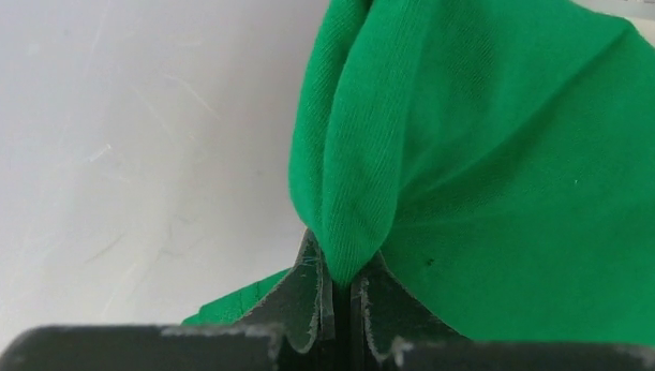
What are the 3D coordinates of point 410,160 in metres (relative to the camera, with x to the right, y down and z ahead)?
(0.026, -0.008, 0.145)

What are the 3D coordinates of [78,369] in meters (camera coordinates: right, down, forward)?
(-0.017, 0.013, 0.032)

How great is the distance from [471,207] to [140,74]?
0.207m

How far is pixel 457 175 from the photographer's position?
16.4 cm

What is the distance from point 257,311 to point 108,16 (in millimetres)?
229

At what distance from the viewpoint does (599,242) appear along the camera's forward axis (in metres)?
0.201

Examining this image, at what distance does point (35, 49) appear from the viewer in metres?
0.235

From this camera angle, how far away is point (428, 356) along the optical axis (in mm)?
32

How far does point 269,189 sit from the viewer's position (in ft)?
1.245

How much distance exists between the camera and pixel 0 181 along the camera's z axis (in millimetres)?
247

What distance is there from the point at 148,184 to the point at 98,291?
78 mm

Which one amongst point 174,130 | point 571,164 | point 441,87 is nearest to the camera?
point 441,87

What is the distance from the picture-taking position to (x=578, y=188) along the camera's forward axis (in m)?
0.192

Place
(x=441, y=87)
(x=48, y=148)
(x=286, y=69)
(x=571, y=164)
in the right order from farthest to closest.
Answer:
(x=286, y=69) > (x=48, y=148) > (x=571, y=164) > (x=441, y=87)

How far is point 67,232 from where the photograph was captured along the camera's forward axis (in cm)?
28.1

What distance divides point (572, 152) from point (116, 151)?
24.8cm

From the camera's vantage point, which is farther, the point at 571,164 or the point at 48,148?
the point at 48,148

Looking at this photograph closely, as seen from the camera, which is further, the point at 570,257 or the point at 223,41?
the point at 223,41

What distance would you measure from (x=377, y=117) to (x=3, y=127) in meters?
0.221

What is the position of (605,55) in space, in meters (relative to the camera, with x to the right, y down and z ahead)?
(0.116, -0.054, 0.186)

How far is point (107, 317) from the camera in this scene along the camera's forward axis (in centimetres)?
32.1

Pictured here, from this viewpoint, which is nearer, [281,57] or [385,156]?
[385,156]

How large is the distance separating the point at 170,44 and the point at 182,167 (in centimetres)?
8.2
